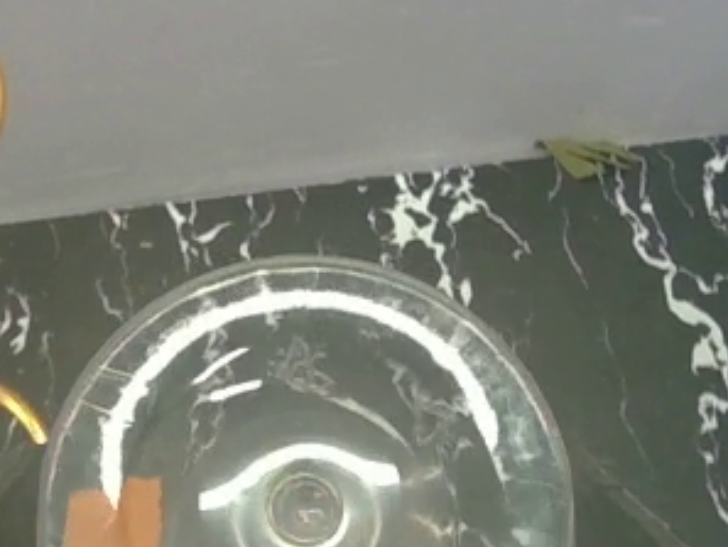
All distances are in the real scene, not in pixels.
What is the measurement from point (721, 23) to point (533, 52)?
10.3cm

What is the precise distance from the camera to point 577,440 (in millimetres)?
580

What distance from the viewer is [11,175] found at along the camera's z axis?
1.942 ft

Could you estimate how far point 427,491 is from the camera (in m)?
0.140

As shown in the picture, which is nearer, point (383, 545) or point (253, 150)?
point (383, 545)

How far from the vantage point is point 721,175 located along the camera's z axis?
0.664 m

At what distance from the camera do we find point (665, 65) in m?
0.613

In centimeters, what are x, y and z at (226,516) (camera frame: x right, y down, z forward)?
(-1.8, 3.1, 13.5)

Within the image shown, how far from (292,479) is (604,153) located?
55.7 centimetres

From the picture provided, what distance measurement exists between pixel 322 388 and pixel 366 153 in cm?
50.6

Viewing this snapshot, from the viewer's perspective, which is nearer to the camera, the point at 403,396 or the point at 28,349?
the point at 403,396

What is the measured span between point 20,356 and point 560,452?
498 millimetres

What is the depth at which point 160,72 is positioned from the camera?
544 millimetres

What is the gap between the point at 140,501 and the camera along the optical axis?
0.133 meters

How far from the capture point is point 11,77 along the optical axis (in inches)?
20.68

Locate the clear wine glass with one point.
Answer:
(302,518)

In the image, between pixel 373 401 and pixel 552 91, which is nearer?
pixel 373 401

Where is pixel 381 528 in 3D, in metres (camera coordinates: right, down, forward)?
(0.002, 0.034, 0.138)
